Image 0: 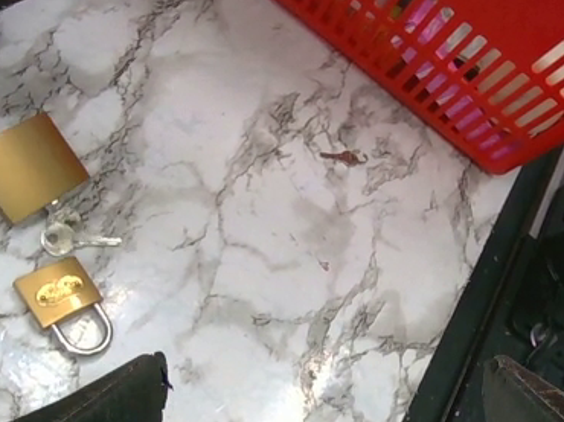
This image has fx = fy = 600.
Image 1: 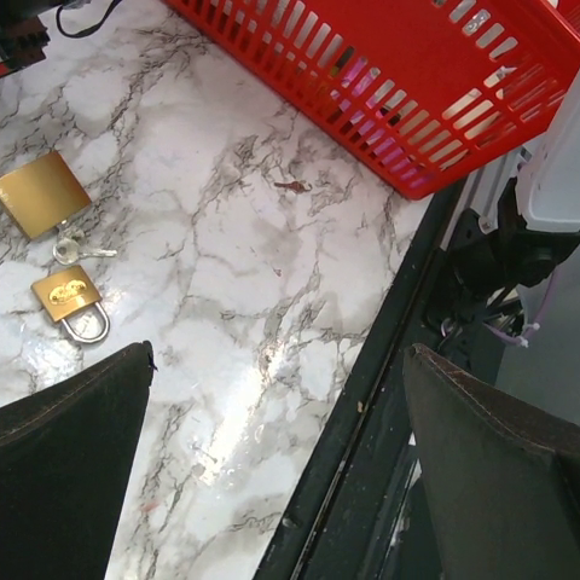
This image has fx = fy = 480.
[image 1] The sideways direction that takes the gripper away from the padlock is right.
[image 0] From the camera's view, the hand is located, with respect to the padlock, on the right.
